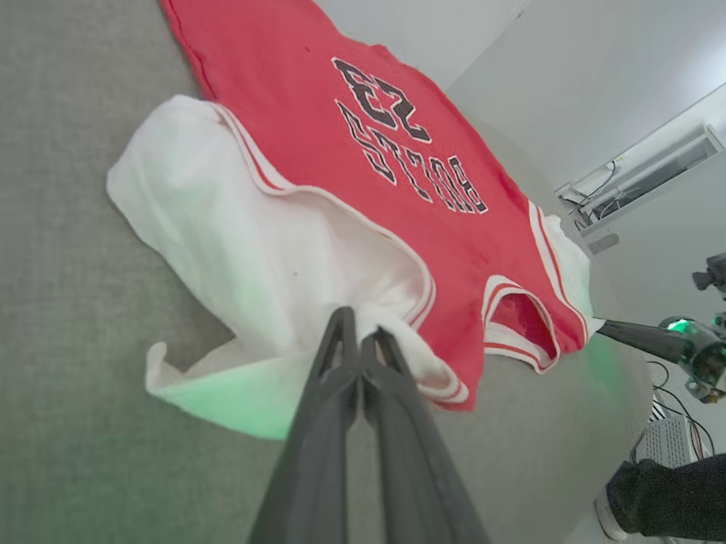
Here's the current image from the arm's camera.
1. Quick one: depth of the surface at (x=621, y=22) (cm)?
73.7 cm
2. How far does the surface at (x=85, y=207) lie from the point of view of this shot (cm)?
14.7 cm
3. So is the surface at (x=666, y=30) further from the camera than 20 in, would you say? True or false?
True
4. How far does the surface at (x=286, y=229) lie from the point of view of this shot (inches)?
6.8 in
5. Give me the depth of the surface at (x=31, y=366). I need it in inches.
4.5 in
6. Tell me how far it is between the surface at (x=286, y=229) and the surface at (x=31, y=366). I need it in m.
0.104 m
